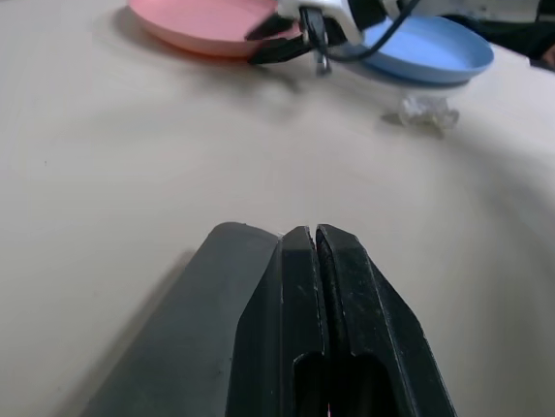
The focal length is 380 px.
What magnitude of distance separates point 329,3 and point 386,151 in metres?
0.121

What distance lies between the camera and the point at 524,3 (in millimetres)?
266

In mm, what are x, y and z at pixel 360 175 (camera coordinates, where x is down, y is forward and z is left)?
(-25, 280, -62)

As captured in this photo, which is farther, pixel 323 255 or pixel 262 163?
pixel 262 163

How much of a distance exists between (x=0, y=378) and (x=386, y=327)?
163 millimetres

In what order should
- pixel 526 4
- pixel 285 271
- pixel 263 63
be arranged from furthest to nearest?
1. pixel 263 63
2. pixel 526 4
3. pixel 285 271

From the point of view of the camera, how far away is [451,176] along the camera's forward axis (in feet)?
0.972

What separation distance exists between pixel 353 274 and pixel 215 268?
10.6 cm

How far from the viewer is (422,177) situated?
0.290 meters

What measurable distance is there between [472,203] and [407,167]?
54 millimetres

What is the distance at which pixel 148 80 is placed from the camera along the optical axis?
13.14 inches

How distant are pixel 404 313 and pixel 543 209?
28.4 centimetres

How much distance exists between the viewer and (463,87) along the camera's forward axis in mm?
419

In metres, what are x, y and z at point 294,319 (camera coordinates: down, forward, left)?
(0.018, 0.061, -0.003)

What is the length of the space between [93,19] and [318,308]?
0.462 metres

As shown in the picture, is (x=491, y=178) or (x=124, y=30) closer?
(x=491, y=178)

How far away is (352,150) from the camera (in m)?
0.301

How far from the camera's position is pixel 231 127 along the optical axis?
30.1cm

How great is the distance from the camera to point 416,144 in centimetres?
32.1

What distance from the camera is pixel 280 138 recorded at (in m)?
0.300

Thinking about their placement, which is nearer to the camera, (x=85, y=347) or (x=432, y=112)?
(x=85, y=347)

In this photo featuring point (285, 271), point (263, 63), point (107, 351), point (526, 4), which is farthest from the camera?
point (263, 63)

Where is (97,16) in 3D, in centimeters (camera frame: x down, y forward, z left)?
(-21.4, 41.7, 20.1)
